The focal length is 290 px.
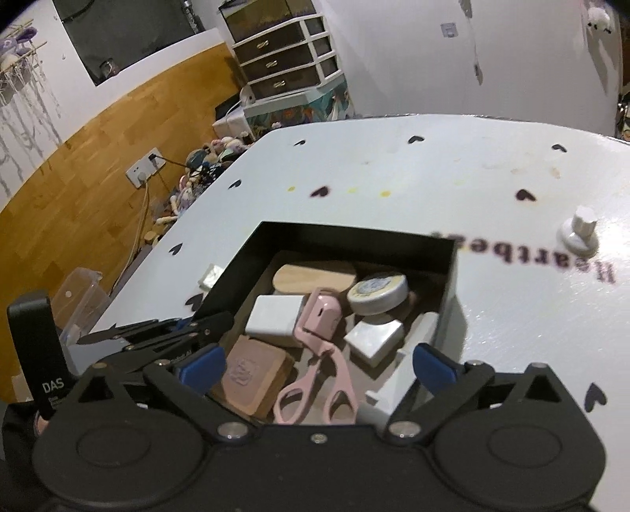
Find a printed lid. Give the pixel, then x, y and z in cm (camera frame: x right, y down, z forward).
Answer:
(378, 292), at (4.4, 1.5, 22.9)

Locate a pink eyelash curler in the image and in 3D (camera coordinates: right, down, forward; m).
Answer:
(321, 355), at (-0.001, 0.066, 0.230)

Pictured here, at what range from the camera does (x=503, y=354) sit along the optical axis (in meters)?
0.20

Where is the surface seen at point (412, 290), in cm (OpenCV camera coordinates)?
(7.9, 1.5, 24.7)

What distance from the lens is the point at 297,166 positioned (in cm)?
51.1

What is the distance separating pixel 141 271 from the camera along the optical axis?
466mm

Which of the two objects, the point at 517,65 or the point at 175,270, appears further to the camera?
the point at 517,65

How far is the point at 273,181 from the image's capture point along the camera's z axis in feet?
1.65

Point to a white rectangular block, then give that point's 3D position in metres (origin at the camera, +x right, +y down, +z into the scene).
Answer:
(276, 318), at (-0.041, 0.041, 0.260)

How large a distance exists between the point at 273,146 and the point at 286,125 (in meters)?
0.47

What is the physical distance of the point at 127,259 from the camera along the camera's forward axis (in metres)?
0.97

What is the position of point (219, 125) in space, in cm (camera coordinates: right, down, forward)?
(-45.9, -65.8, 113.5)

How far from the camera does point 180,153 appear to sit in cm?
107.4

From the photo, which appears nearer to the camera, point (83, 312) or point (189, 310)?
point (189, 310)

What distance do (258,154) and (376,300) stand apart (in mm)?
528

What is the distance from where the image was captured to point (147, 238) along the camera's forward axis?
100.2 cm

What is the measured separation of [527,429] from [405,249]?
0.20m

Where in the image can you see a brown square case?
(251, 375)

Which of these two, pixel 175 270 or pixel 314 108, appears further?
pixel 314 108

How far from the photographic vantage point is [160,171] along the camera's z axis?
1.01 meters

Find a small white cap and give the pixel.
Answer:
[579, 232]

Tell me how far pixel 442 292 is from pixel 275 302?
0.15 meters

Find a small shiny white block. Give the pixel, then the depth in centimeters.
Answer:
(374, 339), 22.4 centimeters
